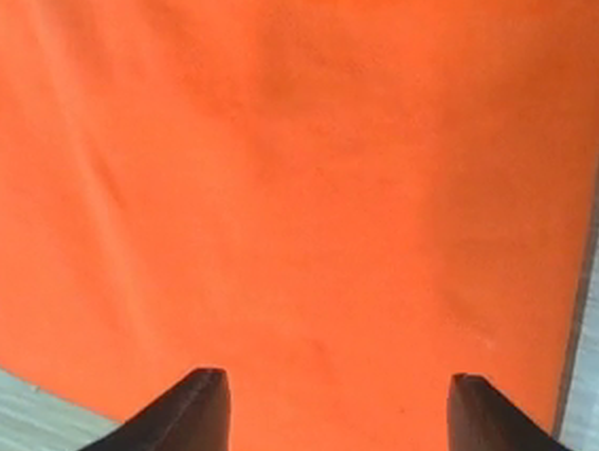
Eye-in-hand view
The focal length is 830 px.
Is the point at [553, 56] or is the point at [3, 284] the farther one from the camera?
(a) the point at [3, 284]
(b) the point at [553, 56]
a
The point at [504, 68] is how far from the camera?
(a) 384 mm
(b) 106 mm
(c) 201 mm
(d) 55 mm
c
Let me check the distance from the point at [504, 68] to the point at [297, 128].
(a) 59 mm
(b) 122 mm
a
